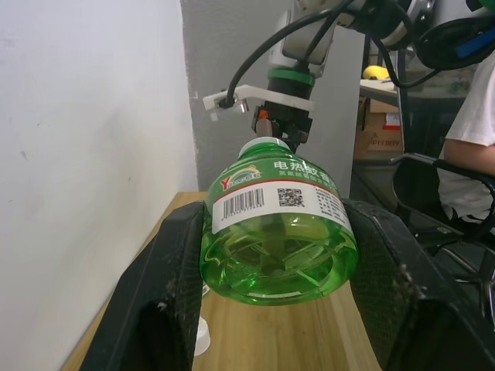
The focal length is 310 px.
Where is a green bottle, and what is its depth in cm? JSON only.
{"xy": [253, 254], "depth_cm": 7.6}
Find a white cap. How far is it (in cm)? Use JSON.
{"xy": [265, 139], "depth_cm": 12.0}
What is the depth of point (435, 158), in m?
0.87
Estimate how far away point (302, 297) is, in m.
0.09
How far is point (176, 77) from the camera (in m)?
0.57
